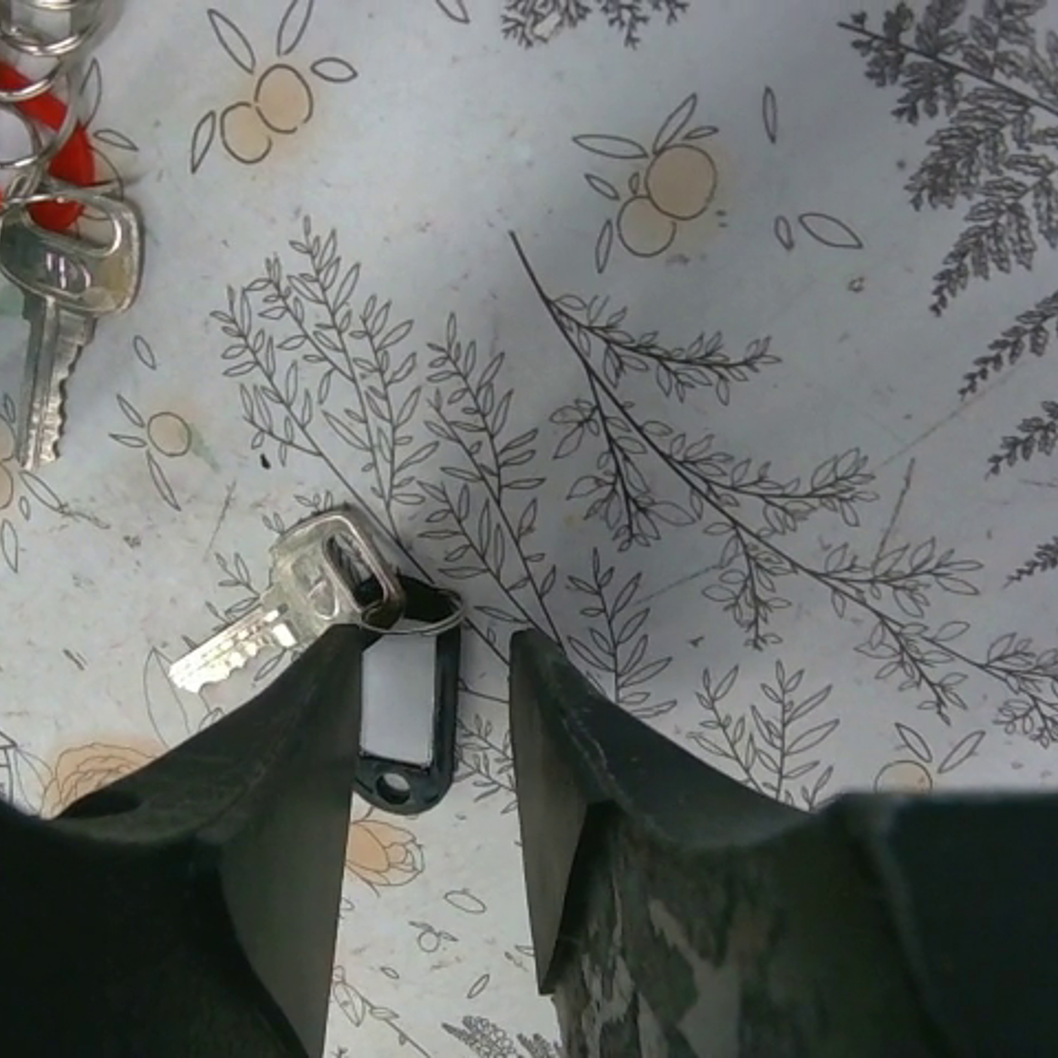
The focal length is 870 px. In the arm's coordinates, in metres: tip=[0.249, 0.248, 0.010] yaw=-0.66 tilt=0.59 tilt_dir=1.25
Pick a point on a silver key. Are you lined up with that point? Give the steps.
Silver key: pixel (309, 596)
Where the gripper would land: (438, 637)
Offset right in the picture ≈ -0.024 m
Offset up in the picture ≈ 0.007 m
Picture right, in the arm's axes = (cos(yaw), sin(yaw)) = (cos(-0.66), sin(-0.66)) = (0.790, -0.613)
Picture up, in the arm's axes = (-sin(yaw), cos(yaw)) = (0.613, 0.790)
Move = offset right · picture right + offset up · picture up = -0.024 · (0.790, -0.613) + 0.007 · (0.613, 0.790) = (-0.015, 0.020) m
Goal = tip + move = (0.249, 0.248) + (-0.015, 0.020) = (0.234, 0.268) m
Length of the move = √((-0.015)² + 0.020²) = 0.025 m
Lined up (within 0.02 m)? 0.025 ≥ 0.02, so no
